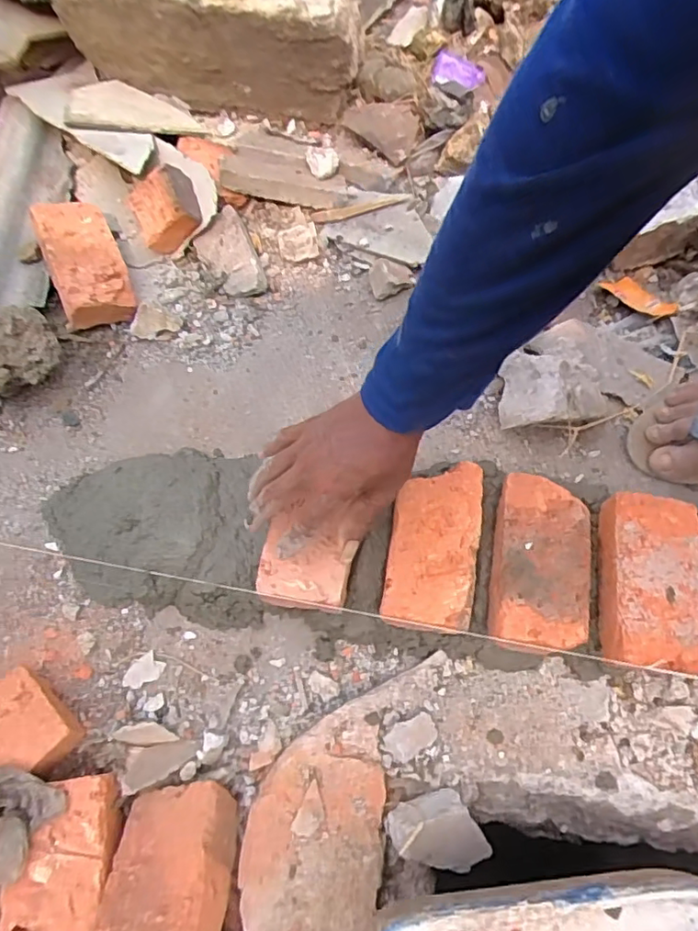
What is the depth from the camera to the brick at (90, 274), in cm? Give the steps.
Edge pixels: (62, 203), (108, 325)
Actual span parallel to the image plane ~ 16.0 cm
Span in pixels = sqrt((108 - 62)**2 + (325 - 203)**2) = 130 px
Focal length ~ 570 px
Depth = focal length * actual span / span in pixels = 570 * 16.0 / 130 = 70.2 cm
